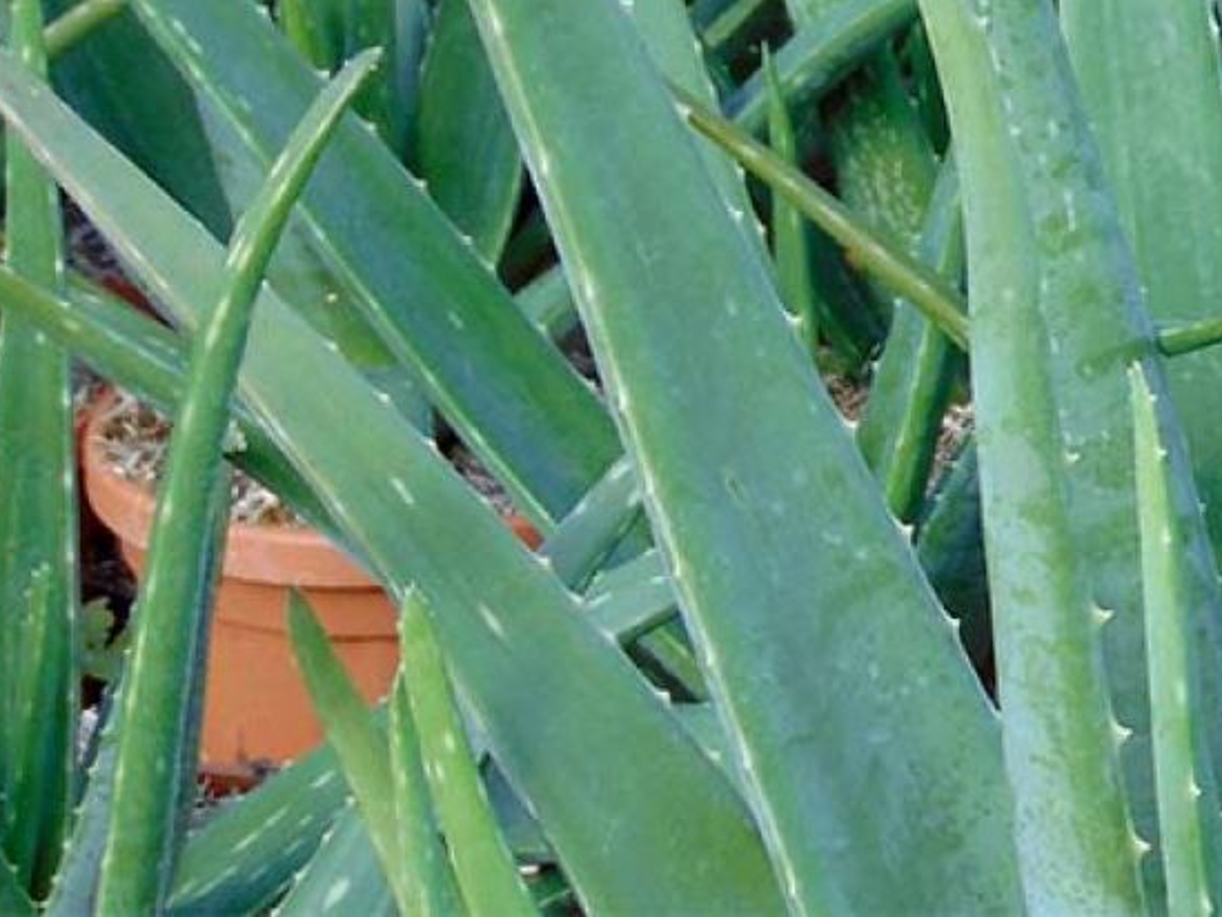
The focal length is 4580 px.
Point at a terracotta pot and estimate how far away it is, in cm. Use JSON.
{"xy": [259, 622], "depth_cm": 148.2}
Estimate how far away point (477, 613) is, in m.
1.079
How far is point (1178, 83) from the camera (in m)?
1.152
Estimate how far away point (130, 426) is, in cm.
153.8
